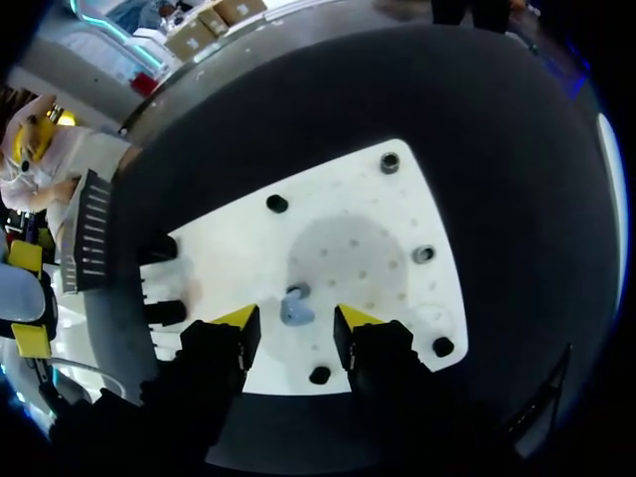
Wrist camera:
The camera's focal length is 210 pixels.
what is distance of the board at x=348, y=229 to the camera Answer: Around 0.128 m
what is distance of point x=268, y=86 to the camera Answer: Around 0.185 m
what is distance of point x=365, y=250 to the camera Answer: Around 0.122 m
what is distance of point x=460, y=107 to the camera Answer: Around 0.118 m
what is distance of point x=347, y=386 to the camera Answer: Around 0.111 m
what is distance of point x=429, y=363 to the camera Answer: Around 0.096 m
